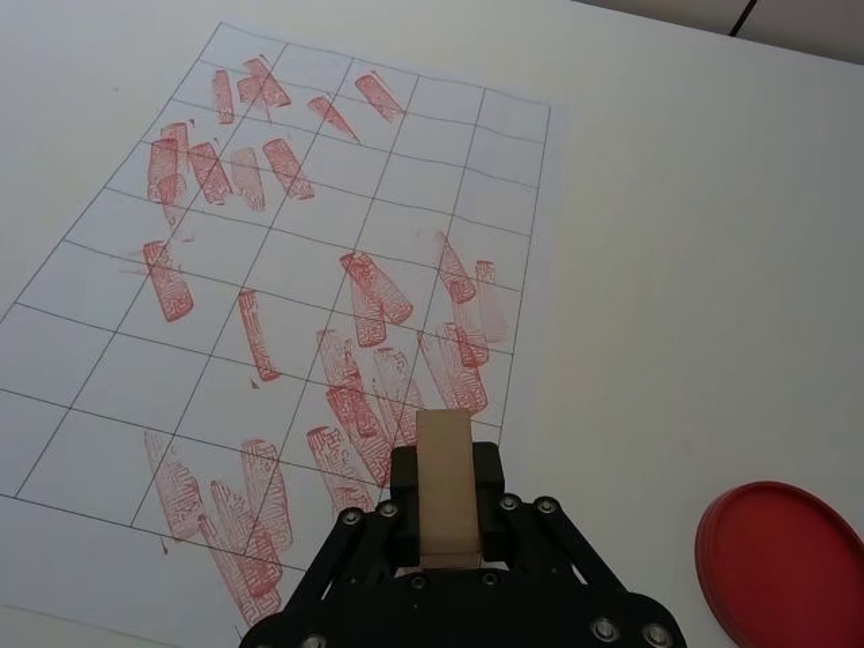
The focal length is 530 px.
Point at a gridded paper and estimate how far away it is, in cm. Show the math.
Location: (292, 276)
Edges: (23, 291), (506, 408)
Apparent span = √((506 − 23)² + (408 − 291)²) = 497 px
True span ≈ 20.9 cm
Depth = focal length × true span / apparent span = 530 × 20.9 / 497 = 22.3 cm
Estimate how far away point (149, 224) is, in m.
0.241
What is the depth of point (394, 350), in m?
0.228
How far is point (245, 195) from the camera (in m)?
0.254
